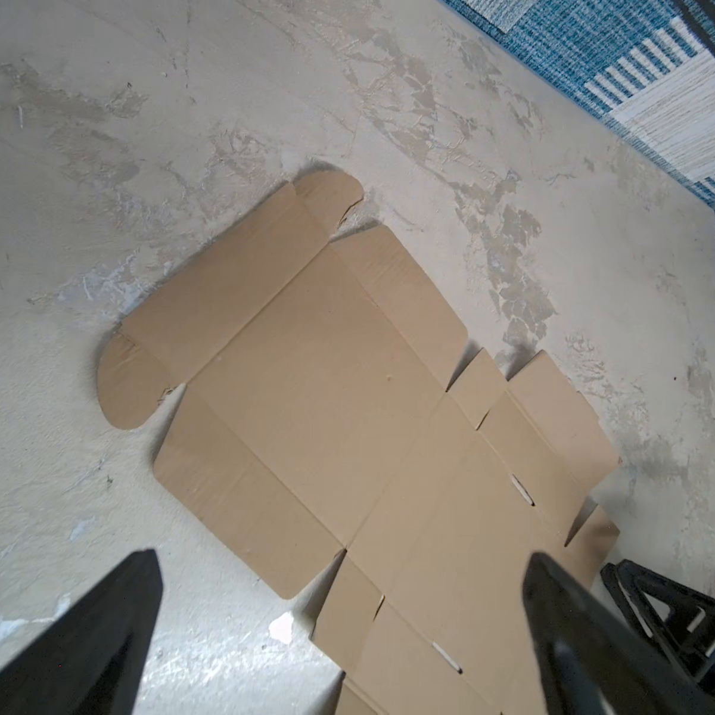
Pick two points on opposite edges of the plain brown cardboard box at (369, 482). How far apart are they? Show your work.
Physical size ≈ 25.4 cm
Endpoints: (256, 572), (503, 377)
Size in pixels = √((503 − 256)² + (572 − 377)²) = 315 px
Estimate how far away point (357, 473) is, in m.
0.286
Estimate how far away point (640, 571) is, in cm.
36.3
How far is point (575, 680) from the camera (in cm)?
7.9
